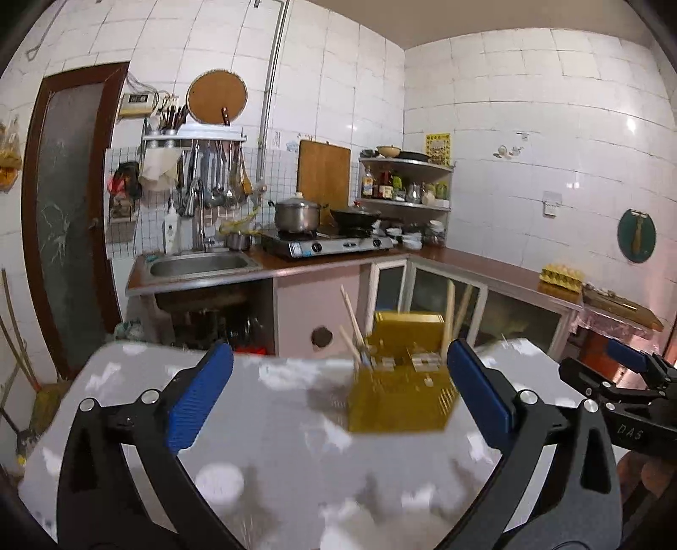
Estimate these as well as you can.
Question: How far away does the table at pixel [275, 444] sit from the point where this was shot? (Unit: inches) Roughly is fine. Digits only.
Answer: 11

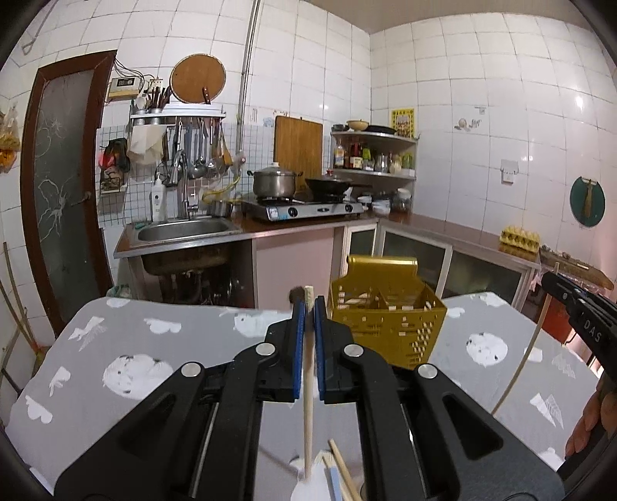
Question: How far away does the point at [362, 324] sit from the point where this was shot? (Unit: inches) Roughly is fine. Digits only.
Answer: 10

